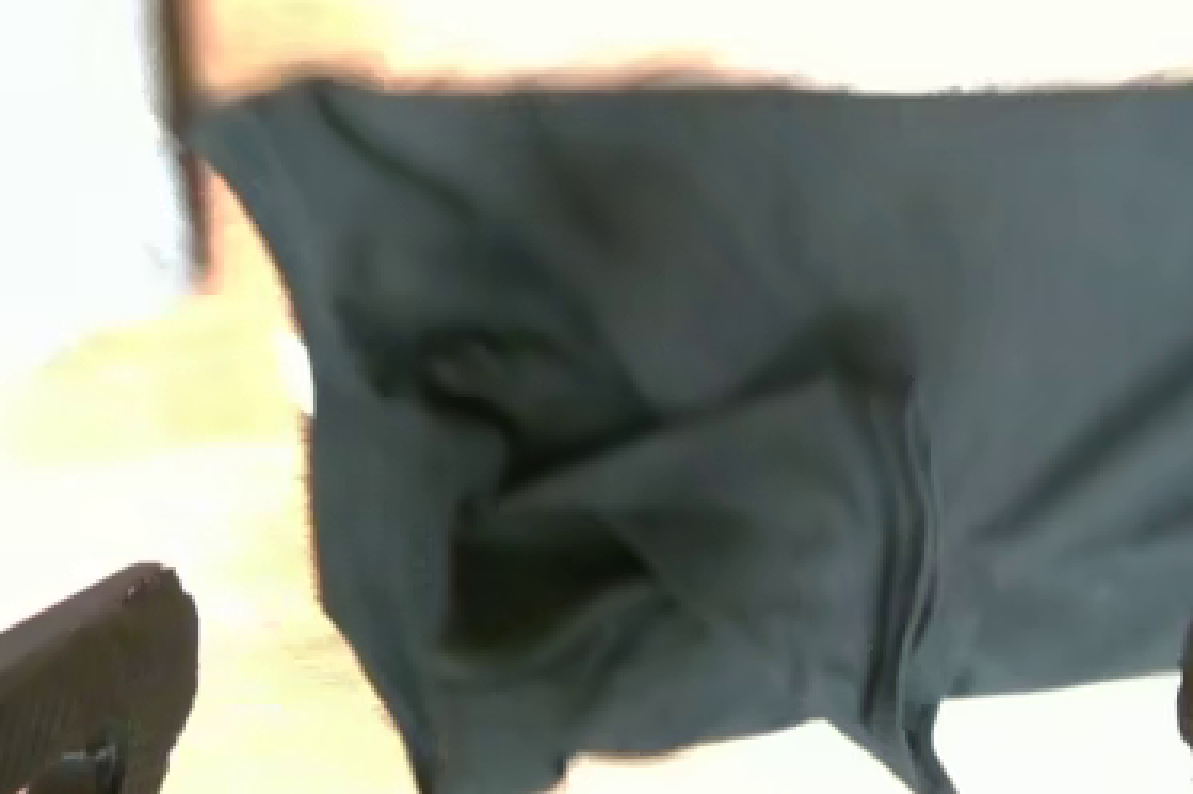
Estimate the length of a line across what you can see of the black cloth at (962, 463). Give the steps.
True size: about 19.9 cm
Opposite edges: (956, 98), (967, 693)
Size in pixels = sqrt((967 - 956)^2 + (693 - 98)^2) = 595 px
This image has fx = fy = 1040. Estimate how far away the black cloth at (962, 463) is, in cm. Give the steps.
Depth = focal length * true size / size in pixels = 1040 * 19.9 / 595 = 34.8 cm
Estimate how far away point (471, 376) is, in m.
0.342
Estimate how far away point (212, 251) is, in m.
0.342
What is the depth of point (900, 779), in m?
0.357
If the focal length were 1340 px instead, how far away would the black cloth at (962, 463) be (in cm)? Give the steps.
Depth = focal length * true size / size in pixels = 1340 * 19.9 / 595 = 44.8 cm
